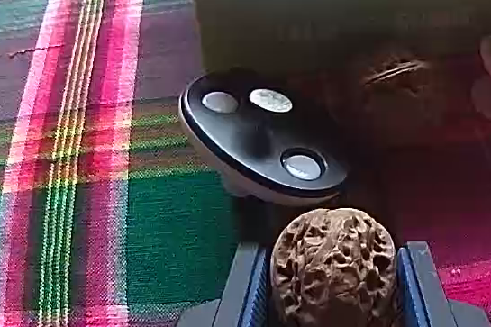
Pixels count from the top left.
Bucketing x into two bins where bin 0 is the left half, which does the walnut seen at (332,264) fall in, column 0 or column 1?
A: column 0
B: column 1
B: column 1
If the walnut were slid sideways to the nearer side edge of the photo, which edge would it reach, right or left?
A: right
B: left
A: right
